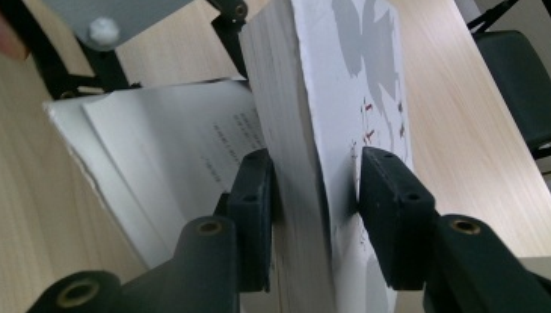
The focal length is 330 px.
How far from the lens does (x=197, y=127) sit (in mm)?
167

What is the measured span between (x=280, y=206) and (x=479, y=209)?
34.1cm

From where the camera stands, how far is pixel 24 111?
0.204m

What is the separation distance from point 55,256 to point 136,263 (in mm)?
43

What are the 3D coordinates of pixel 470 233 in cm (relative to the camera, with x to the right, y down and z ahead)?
(4.0, 1.6, 6.6)

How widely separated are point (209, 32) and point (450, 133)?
0.934 feet

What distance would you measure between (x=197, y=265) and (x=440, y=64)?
431 millimetres

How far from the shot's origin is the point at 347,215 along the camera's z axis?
0.099 meters

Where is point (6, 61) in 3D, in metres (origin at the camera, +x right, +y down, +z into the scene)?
(-0.165, -0.059, 0.208)

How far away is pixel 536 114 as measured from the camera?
922mm

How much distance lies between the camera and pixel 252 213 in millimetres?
73

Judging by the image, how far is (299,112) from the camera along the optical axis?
0.085m

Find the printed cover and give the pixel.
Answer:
(355,65)

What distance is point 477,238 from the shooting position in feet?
0.208

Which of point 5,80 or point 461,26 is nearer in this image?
point 5,80

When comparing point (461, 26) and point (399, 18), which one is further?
point (461, 26)

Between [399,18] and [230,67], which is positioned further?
[399,18]

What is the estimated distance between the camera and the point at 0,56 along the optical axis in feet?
0.680
